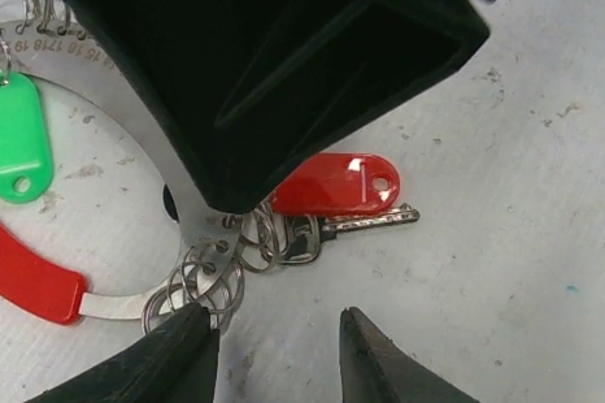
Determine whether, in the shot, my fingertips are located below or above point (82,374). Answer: Above.
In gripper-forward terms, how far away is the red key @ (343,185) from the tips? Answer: 53 millimetres.
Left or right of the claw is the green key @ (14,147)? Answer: Left.
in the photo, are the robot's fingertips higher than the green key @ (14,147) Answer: No.
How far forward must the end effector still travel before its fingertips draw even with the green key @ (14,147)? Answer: 66 millimetres.
